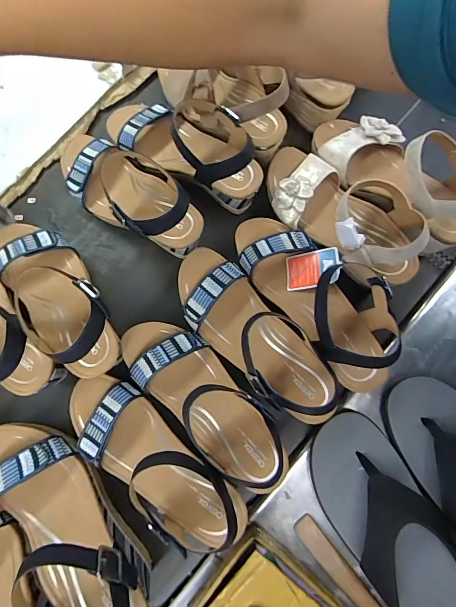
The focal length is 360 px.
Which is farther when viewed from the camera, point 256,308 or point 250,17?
point 256,308

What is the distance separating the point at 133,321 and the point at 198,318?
11.2 centimetres

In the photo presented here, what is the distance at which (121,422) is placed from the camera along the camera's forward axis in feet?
1.47

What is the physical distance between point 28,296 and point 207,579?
0.40m

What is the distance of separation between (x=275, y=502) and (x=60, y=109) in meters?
0.63

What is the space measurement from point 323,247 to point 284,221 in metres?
0.06

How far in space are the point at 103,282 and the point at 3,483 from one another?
26.0cm

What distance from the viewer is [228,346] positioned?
44.6 cm

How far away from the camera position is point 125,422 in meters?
0.45

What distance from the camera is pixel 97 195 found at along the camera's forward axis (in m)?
0.49

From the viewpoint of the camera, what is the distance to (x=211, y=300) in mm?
430

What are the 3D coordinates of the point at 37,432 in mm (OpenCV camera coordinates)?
(-223, 151, 426)

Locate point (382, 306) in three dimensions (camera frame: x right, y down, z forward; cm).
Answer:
(16.4, 0.3, 38.3)

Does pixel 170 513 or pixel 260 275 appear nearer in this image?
pixel 170 513

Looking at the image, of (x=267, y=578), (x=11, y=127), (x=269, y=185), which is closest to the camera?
(x=267, y=578)

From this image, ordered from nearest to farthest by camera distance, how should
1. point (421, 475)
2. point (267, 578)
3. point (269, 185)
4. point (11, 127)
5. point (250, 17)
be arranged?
point (250, 17)
point (267, 578)
point (421, 475)
point (269, 185)
point (11, 127)

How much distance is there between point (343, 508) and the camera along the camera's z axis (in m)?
0.41

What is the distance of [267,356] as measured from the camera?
42.1 cm

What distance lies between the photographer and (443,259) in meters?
0.50

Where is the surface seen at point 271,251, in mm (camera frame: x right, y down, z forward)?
(52, -62, 436)

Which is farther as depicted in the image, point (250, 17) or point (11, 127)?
point (11, 127)

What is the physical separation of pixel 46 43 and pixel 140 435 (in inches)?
15.49

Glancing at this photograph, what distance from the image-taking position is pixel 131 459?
424mm
